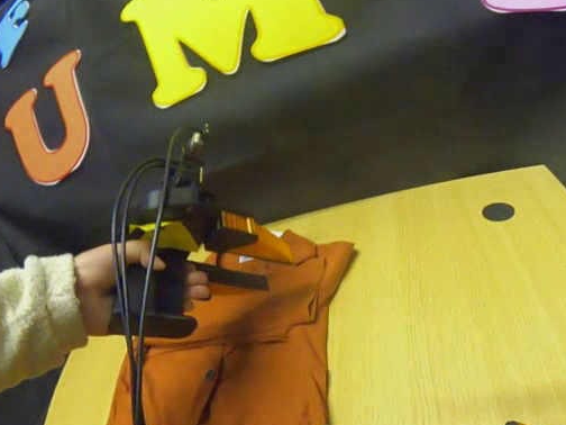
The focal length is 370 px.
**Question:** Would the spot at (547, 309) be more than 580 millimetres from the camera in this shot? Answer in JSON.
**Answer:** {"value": false}

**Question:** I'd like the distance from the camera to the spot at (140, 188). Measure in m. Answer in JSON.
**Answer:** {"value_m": 0.743}

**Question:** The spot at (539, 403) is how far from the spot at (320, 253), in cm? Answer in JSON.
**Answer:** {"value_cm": 42.2}

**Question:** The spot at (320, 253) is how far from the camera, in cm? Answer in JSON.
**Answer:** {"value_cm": 59.4}

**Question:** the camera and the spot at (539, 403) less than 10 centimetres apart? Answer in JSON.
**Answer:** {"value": false}

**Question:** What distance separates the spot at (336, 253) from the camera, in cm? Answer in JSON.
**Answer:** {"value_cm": 56.7}

